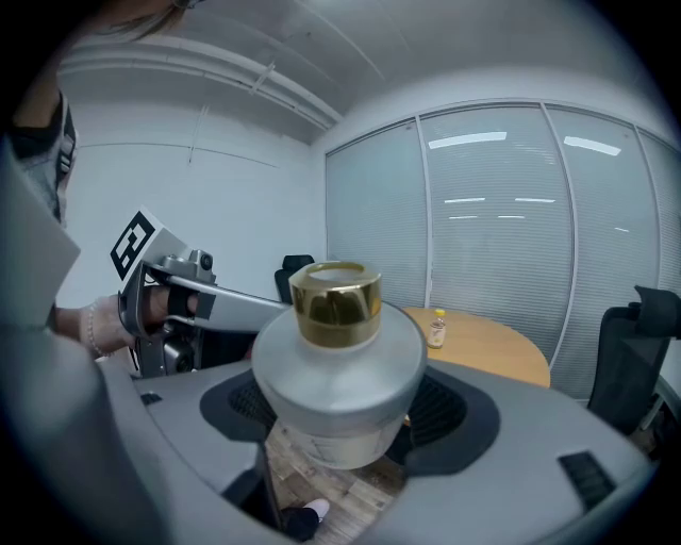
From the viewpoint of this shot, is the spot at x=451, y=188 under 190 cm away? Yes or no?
Yes

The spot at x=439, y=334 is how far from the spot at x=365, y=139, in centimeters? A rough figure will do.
179 cm

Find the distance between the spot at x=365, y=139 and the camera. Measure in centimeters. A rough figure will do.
135 cm

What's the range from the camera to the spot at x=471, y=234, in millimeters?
955 mm

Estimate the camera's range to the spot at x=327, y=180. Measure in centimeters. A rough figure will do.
170 cm

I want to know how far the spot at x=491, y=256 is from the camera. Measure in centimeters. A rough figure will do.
88 cm

